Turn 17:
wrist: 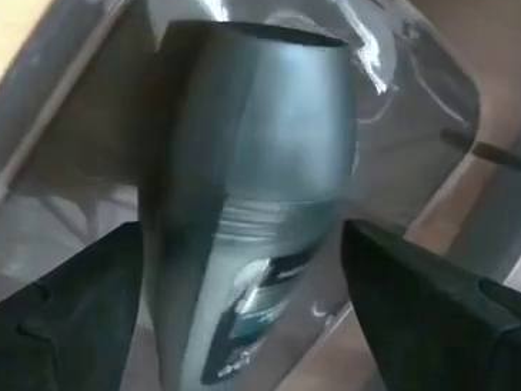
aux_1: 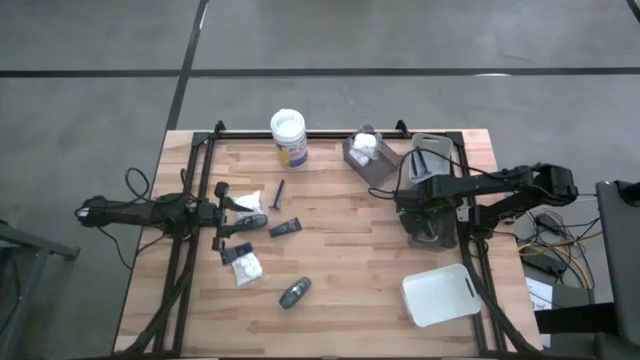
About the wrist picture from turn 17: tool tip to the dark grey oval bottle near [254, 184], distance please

~1.2 inches.

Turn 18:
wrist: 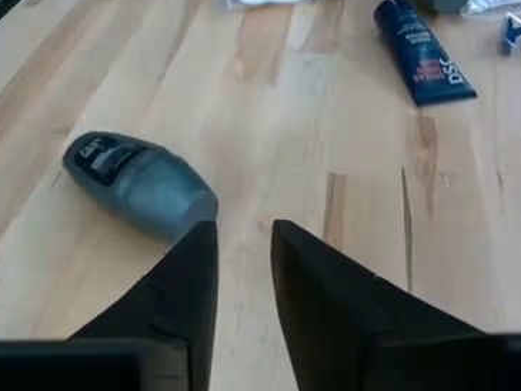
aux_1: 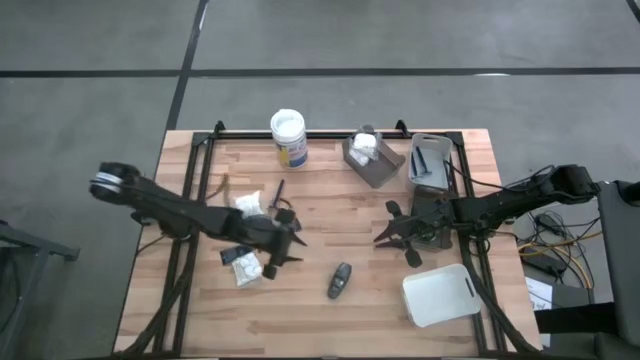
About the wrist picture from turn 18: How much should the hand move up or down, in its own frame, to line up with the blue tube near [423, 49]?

Up by 0.7 inches.

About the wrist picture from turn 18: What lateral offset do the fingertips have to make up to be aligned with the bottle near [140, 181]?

Left by 1.8 inches.

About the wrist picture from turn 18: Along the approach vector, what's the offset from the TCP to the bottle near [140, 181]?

~4.9 inches.

